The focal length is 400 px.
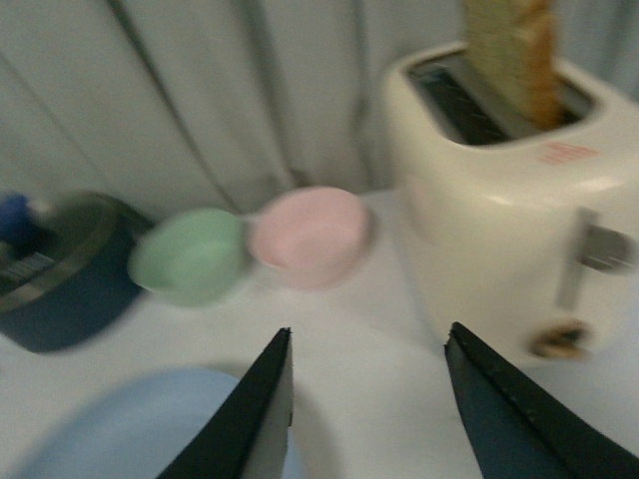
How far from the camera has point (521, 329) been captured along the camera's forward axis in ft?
0.763

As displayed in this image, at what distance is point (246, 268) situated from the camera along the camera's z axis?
1.296ft

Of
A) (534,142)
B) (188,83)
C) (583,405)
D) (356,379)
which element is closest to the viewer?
(534,142)

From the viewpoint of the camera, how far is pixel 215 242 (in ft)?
1.425

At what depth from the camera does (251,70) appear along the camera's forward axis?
0.350 metres

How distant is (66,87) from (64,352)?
25.4 cm

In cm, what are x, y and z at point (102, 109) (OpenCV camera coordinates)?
(-20.1, -12.5, 36.4)

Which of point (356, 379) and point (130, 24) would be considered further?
point (130, 24)

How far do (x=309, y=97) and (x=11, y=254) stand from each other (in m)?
0.309

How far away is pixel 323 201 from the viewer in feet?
1.357

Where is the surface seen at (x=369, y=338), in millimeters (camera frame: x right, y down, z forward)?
(39, 74, 310)

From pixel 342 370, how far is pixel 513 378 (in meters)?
0.235

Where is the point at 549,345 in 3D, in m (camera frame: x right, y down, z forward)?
(0.140, 0.062, 0.240)

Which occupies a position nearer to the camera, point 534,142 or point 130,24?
point 534,142

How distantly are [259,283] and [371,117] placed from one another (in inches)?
7.71

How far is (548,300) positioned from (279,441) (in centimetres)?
18.8

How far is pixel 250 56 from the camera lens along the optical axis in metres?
0.339

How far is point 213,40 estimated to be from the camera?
0.327 meters

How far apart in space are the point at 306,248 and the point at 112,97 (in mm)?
224

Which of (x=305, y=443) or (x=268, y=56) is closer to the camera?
(x=305, y=443)

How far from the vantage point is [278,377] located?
0.259ft

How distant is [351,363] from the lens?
0.301 metres

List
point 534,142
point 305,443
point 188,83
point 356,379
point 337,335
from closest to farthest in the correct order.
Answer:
point 534,142 < point 305,443 < point 356,379 < point 337,335 < point 188,83
